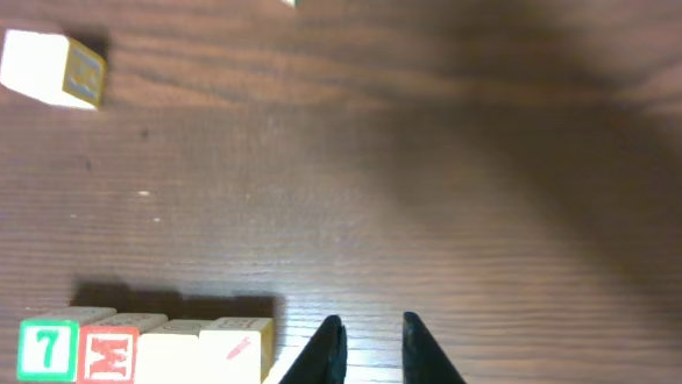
How far should the hand move laterally to line up with the white block near 168,358? (Unit: centimeters)
left by 9.9 centimeters
How far should the hand move laterally to line up with the green block near 49,336? (Unit: centimeters)
left by 15.8 centimeters
Give the along-axis distance from the fingertip plane to the green block near 49,336. (Unit: centimeters)
around 7.0 centimeters
Need the vertical delta between the gripper's pointing axis and the white block near 168,358 in end-effector coordinates. (Unit: centimeters)
down by 7.5 centimeters
